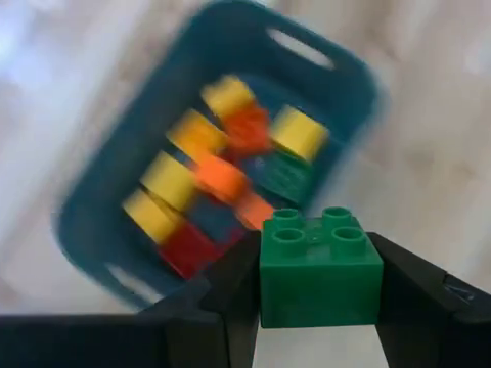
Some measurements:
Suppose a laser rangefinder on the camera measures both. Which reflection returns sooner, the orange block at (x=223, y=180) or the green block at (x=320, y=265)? The green block
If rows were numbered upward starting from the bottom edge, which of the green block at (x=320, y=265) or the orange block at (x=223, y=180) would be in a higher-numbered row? The orange block
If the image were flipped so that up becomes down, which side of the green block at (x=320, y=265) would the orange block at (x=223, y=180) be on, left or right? Left
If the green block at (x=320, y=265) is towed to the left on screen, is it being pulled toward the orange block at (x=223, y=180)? Yes
